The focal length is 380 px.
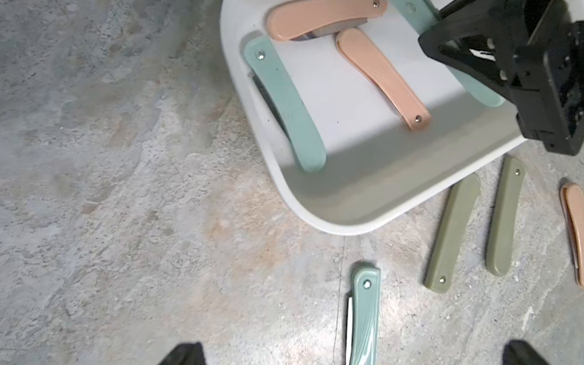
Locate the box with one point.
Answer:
(340,215)

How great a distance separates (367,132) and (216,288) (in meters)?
0.148

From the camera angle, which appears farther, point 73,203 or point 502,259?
point 502,259

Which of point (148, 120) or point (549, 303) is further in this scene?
point (549, 303)

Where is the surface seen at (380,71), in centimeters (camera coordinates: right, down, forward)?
(7.1, -8.2, 28.9)

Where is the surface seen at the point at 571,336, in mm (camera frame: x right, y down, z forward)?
(272, 139, 351)

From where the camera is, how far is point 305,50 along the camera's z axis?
10.97 inches

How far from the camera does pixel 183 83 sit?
0.859 ft

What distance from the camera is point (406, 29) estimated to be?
0.983 ft

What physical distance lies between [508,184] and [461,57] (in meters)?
0.153

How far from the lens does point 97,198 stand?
252 mm

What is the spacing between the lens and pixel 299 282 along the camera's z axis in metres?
0.284

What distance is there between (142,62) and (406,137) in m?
0.196

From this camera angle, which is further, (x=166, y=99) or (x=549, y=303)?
(x=549, y=303)

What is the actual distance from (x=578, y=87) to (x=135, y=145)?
0.249m

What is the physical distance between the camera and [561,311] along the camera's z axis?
348 millimetres

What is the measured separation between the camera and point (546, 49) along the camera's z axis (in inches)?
5.67

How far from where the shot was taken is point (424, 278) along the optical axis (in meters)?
0.310
